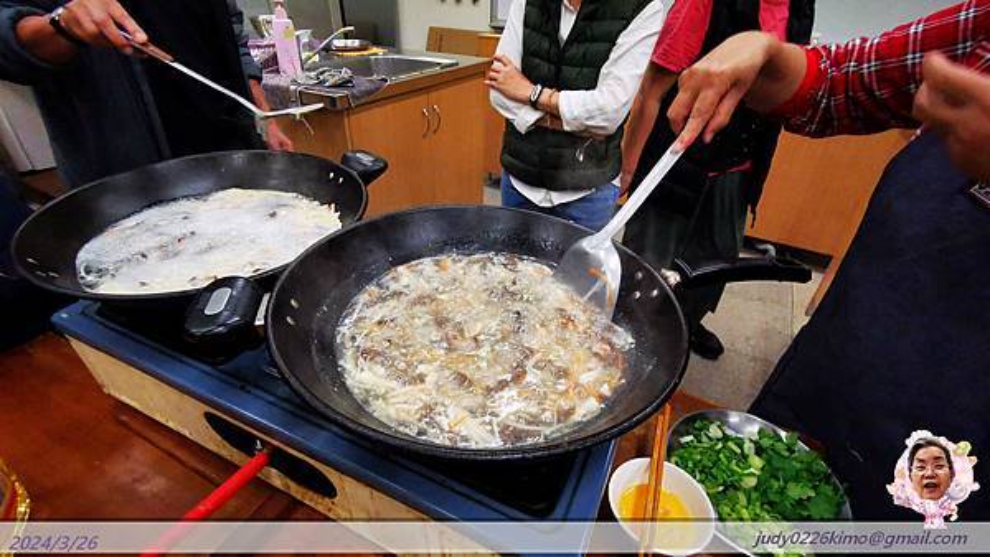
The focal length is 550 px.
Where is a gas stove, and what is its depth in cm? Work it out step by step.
Position in the image: (315, 440)
Endpoints: (53, 322), (593, 519)
Size in the image = √((593 - 53)² + (519 - 322)²) = 575 px
Actual size ≈ 50.9 cm
Distance from the camera = focal length × actual size / size in the image = 550 × 50.9 / 575 = 48.7 cm
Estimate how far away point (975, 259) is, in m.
0.565
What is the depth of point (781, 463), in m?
0.668
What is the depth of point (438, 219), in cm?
68.0
